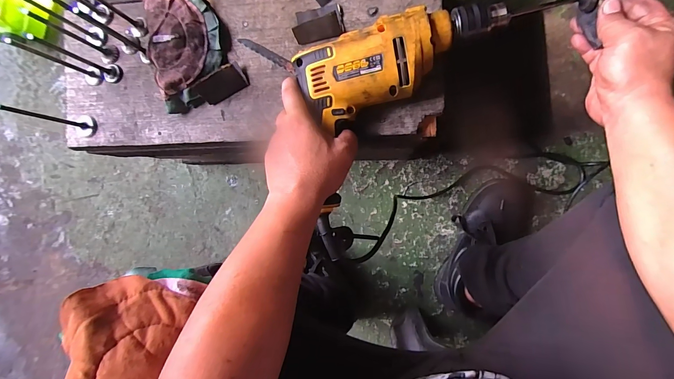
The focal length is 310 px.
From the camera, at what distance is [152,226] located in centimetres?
75.3

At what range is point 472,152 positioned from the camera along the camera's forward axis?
2.188ft

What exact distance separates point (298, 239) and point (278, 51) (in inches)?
10.33

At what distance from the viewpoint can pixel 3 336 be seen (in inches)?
28.48

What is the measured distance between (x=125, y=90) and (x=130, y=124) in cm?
4.8

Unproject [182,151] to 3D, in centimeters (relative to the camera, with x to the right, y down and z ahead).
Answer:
(-23.3, -5.8, 47.8)

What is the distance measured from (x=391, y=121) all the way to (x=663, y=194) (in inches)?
10.03

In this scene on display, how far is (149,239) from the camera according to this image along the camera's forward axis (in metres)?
0.754

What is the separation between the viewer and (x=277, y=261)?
27.4 centimetres

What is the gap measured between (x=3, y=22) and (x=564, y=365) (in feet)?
3.885

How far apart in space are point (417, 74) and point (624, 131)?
0.197 meters

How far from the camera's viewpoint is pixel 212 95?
16.11 inches

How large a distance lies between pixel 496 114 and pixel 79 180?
0.975m

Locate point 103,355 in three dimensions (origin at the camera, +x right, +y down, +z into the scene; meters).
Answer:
(-0.187, 0.134, 0.252)

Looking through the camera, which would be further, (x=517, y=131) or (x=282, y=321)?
(x=517, y=131)

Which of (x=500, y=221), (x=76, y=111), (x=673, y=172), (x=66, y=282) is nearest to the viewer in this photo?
(x=673, y=172)

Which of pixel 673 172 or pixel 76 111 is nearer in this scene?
pixel 673 172

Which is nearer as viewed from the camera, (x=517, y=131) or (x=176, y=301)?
(x=176, y=301)

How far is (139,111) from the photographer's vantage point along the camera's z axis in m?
0.439

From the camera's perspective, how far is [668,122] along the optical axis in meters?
0.260

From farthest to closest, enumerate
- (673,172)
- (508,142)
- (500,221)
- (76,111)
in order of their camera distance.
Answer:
(508,142), (500,221), (76,111), (673,172)

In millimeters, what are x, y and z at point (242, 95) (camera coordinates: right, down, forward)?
(-125, -125, 421)

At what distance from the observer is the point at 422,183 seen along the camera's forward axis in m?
0.682
